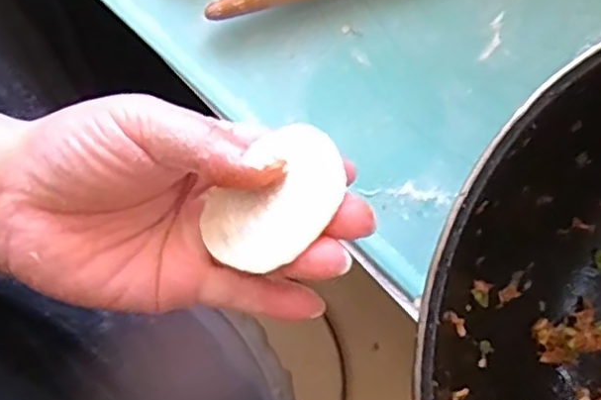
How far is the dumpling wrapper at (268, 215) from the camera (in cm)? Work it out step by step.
Endpoints: (330, 139), (220, 264)
Actual size ≈ 5.7 cm
Size in the image = √((330 - 220)² + (264 - 139)²) = 167 px
Focal length ≈ 660 px
Distance = focal length · actual size / size in the image = 660 · 5.7 / 167 = 22.5 cm
